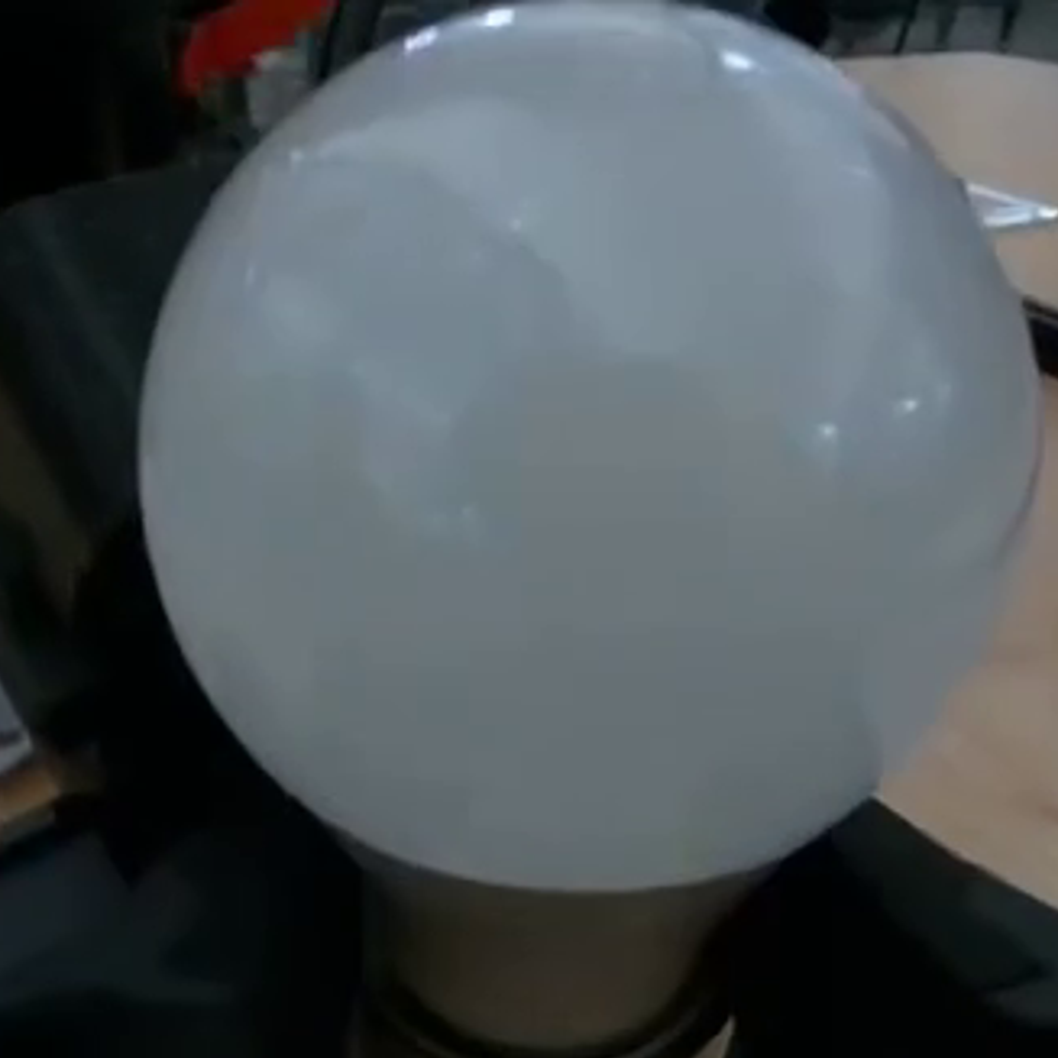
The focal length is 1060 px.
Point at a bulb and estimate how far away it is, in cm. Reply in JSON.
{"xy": [587, 451], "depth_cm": 5.8}
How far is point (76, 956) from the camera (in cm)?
6.2
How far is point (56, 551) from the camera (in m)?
0.106
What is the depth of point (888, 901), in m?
0.069
